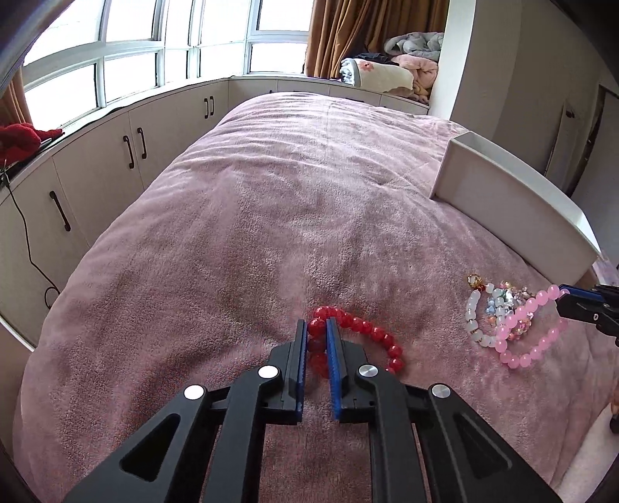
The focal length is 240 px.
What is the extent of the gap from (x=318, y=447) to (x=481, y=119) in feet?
5.74

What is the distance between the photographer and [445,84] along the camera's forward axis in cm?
102.5

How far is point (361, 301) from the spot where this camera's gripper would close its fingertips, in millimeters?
56

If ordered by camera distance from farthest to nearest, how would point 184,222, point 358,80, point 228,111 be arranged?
1. point 228,111
2. point 358,80
3. point 184,222

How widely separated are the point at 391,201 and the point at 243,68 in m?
2.25

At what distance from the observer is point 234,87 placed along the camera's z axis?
1.24m

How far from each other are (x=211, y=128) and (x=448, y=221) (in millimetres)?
1450

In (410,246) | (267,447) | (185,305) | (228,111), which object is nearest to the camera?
(267,447)

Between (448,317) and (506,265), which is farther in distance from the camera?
(506,265)

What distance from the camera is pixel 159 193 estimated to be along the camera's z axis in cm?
23.0

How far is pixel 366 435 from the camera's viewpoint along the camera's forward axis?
0.368ft

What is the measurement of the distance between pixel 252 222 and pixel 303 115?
1.289ft

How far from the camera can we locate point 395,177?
316mm

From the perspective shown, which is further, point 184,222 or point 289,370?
point 184,222

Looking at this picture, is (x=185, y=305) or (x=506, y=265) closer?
(x=185, y=305)

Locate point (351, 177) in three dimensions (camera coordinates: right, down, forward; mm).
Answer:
(51, -116, 289)

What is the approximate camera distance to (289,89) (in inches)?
50.47

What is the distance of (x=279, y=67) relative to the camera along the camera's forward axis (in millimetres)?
1588

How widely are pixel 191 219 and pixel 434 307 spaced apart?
0.23 metres

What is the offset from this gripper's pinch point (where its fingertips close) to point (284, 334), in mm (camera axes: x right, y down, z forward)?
(-17, 8, 16)

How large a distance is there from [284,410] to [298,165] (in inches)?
10.89

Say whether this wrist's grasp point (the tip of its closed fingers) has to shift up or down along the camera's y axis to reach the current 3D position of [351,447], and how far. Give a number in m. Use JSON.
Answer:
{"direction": "down", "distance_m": 0.069}

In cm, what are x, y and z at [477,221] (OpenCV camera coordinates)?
(24.8, -6.7, 28.7)

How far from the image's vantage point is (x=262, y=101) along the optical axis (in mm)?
545

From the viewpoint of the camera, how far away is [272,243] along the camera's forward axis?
0.20 metres

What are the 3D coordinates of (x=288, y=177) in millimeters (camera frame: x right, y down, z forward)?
(-27, -103, 260)

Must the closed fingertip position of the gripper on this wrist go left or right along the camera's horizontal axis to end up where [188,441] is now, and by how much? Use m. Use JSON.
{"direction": "left", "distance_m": 0.035}
